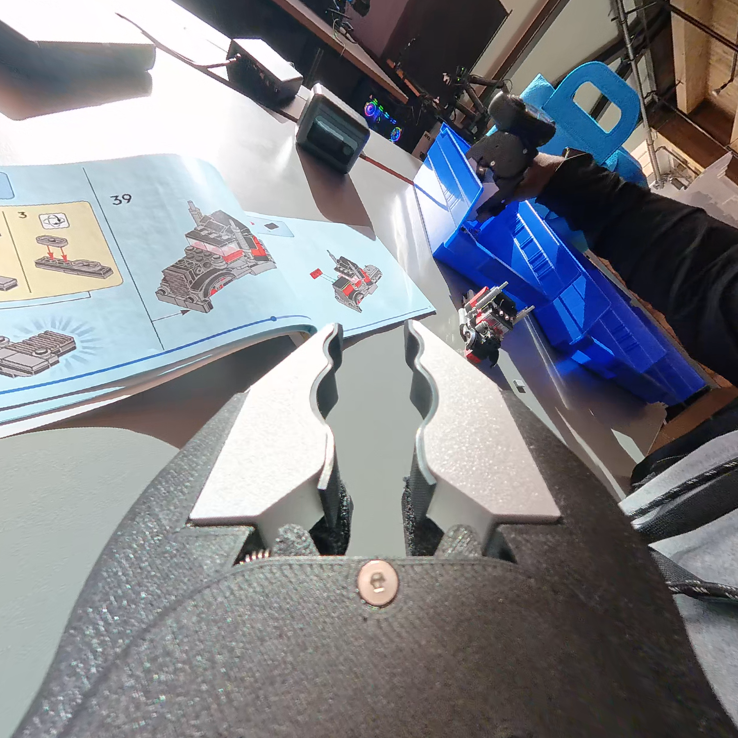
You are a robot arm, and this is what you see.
i need the depth for the grey power adapter at (332, 137) ~15.2in
i need the depth for the surface at (187, 339) ~5.9in
i need the depth for the black box at (264, 73) ~15.9in
i need the depth for the open instruction booklet at (153, 264) ~6.3in
i need the depth for the surface at (706, 465) ~10.0in
i need the depth for the surface at (263, 400) ~3.6in
